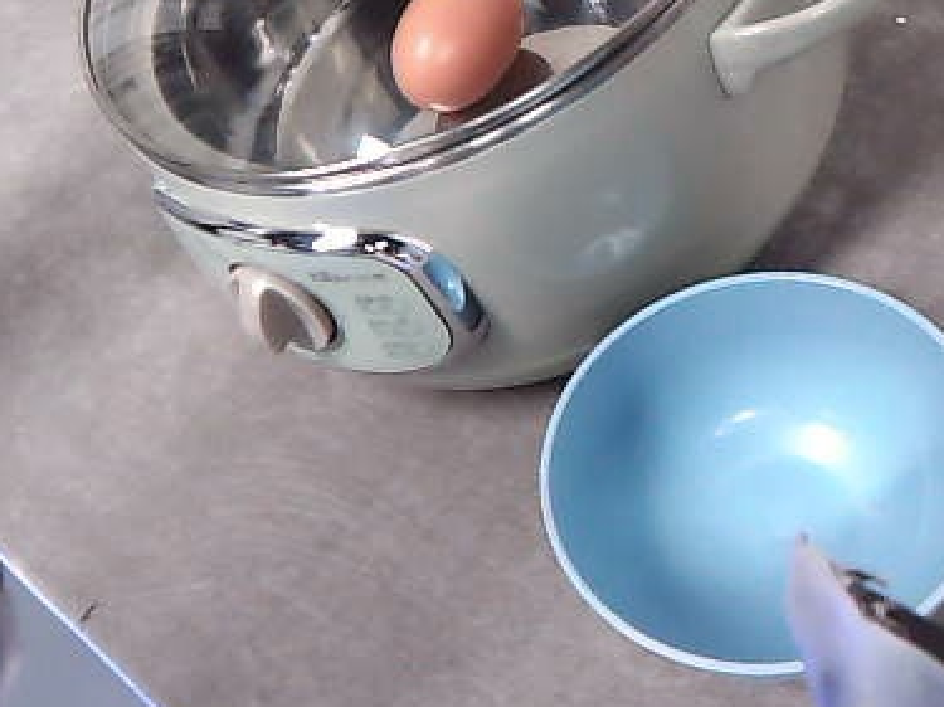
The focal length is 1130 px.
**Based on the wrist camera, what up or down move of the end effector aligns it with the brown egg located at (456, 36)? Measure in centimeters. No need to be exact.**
4 centimetres up

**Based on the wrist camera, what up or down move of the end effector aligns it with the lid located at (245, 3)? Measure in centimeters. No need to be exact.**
5 centimetres up

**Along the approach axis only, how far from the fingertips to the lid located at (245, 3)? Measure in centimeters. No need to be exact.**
36 centimetres

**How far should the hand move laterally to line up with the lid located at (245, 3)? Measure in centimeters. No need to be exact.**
7 centimetres to the left

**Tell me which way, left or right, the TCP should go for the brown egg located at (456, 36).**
right

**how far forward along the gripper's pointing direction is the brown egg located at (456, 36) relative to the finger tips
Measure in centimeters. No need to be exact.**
30 centimetres

